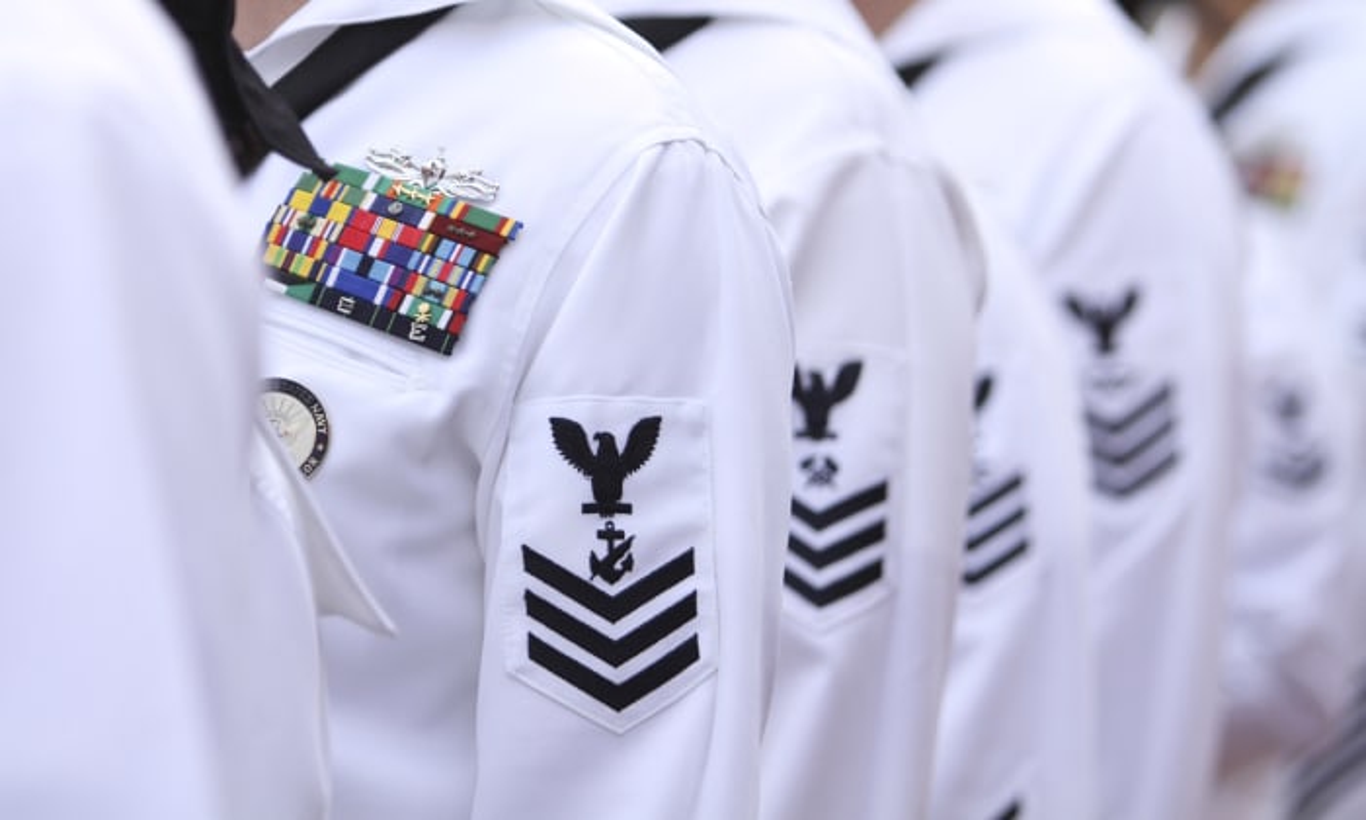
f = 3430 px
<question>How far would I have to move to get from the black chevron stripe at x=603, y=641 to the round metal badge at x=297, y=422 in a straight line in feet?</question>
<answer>About 0.6 feet, straight-line.</answer>
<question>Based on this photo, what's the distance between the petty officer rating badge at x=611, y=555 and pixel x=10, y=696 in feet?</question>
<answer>It's about 1.6 feet.</answer>
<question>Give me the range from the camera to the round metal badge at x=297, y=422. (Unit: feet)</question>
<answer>5.5 feet from the camera.</answer>
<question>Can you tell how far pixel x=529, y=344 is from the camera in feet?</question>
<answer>I'd say 5.5 feet.</answer>
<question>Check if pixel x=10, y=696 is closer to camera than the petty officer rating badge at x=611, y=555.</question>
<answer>Yes.</answer>
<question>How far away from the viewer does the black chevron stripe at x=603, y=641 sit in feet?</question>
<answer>5.5 feet or so.</answer>
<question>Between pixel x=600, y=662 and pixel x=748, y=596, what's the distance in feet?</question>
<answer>0.3 feet</answer>
